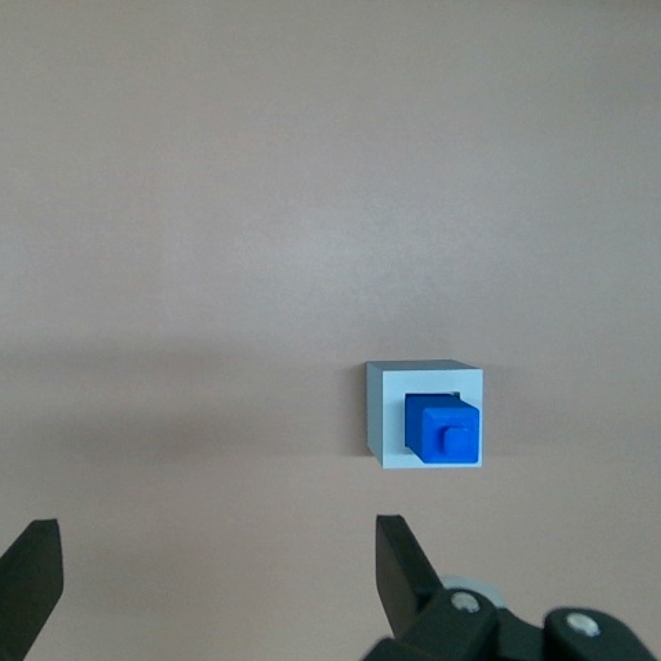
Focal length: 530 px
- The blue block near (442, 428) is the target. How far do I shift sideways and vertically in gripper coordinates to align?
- Shift 15.7 cm to the right and 5.9 cm down.
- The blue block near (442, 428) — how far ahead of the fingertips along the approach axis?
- Estimated 26.3 cm.
